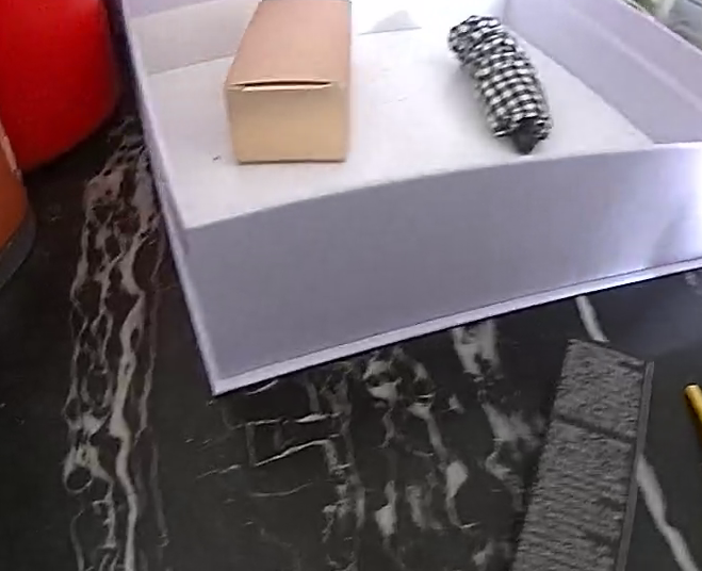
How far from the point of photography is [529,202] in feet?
0.579

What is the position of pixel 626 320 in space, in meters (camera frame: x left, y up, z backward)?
(-0.091, -0.008, -0.205)

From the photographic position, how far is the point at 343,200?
0.155 metres

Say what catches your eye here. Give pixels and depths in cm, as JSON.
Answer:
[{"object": "tan carton", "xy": [292, 80], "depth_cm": 23.3}, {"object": "white open box", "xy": [489, 245], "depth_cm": 18.3}, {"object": "long black box", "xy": [574, 543], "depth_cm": 12.9}, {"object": "red canister", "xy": [10, 0], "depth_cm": 21.8}, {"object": "checkered roll", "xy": [505, 80], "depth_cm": 27.3}]

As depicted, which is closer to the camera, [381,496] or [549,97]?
[381,496]

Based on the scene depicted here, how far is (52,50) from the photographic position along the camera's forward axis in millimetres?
246

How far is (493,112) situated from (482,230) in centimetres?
11.1

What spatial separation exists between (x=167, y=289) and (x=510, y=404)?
4.61 inches

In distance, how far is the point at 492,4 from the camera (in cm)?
36.7

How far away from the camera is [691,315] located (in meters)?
0.208

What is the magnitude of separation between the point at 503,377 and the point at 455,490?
0.041m

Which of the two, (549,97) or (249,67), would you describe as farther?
(549,97)

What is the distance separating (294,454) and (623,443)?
85mm

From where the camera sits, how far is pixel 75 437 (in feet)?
0.566

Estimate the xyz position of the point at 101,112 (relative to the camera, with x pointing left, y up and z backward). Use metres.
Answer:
(0.115, 0.087, -0.287)

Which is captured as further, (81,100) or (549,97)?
(549,97)

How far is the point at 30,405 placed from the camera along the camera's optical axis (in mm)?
181

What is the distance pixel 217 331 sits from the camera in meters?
0.169
